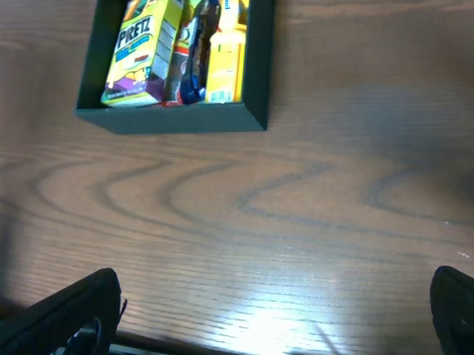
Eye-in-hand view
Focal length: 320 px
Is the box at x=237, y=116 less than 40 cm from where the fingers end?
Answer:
yes
